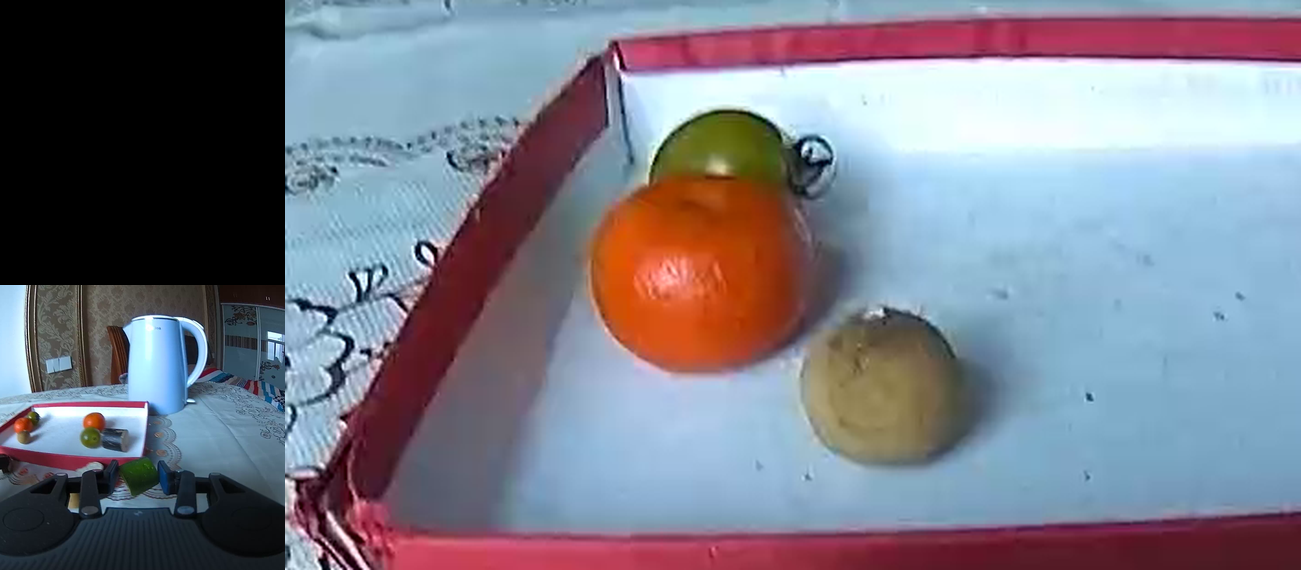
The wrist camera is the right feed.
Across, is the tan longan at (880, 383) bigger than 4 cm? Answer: no
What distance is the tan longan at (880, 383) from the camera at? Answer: ~23.4 cm
